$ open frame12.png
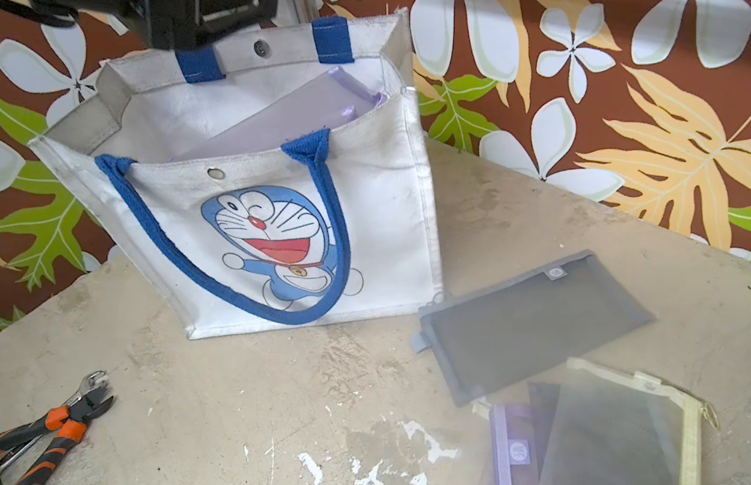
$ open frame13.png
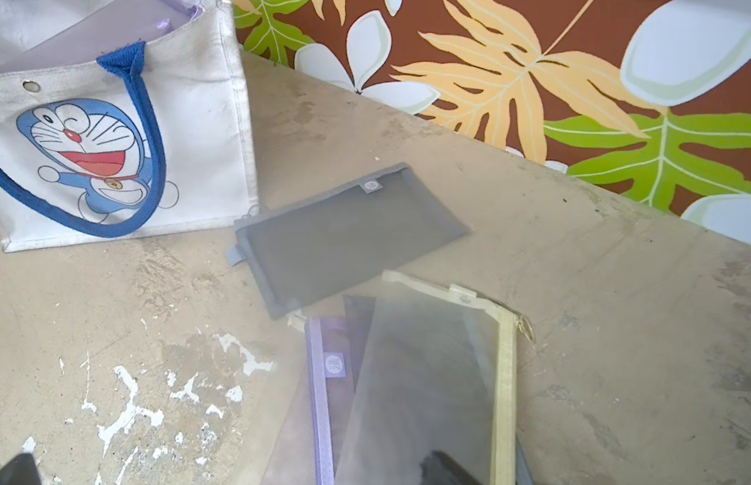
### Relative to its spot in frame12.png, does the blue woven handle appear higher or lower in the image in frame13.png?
higher

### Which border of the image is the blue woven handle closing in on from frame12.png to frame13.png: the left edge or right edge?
left edge

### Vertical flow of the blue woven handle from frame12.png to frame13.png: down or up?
up

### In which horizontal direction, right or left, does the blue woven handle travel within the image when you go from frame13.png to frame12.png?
right

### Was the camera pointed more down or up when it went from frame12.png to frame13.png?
down

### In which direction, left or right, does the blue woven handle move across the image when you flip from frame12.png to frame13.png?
left

